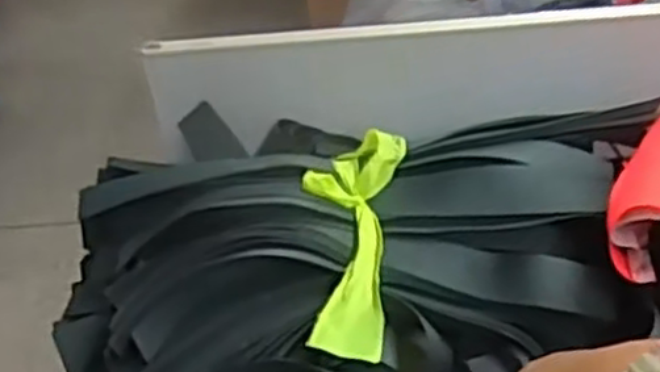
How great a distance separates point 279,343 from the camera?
642 mm

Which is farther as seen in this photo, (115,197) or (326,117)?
(326,117)

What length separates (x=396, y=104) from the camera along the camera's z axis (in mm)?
826

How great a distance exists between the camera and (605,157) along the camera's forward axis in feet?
2.301

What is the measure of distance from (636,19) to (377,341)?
0.395 m

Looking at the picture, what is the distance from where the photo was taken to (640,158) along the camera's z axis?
0.628 m

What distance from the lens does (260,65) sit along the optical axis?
0.802 m

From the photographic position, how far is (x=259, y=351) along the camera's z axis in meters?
0.647

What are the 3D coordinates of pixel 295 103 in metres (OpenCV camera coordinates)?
(-0.030, -0.074, 0.814)

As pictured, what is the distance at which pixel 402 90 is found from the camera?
2.697ft

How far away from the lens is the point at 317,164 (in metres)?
0.709

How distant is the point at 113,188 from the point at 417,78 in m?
0.280

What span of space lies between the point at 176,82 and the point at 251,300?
22.4 cm

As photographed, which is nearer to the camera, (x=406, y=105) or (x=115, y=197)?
(x=115, y=197)

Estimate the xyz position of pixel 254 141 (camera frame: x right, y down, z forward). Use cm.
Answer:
(-6.5, -4.0, 81.6)

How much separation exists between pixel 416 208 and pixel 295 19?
1.978 metres

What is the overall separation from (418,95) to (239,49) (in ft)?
0.541

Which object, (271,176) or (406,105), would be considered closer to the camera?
(271,176)

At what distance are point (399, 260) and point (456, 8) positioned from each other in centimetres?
120.7

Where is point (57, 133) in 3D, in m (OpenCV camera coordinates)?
(-0.711, -0.140, 2.481)

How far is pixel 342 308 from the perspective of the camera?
1.979ft
